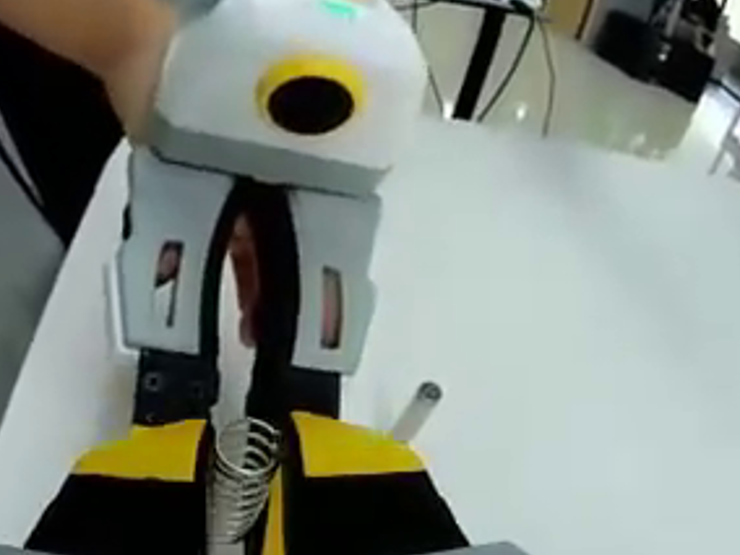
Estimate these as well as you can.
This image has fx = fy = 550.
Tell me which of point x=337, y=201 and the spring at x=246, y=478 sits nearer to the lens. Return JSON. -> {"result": "spring at x=246, y=478"}
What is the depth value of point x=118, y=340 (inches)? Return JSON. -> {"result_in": 5.5}
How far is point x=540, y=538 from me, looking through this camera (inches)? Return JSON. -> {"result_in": 10.4}
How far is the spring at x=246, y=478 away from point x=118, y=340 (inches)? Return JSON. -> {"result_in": 2.1}
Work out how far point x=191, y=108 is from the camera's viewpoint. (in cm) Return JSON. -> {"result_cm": 13.6}
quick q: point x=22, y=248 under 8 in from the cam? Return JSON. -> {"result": false}
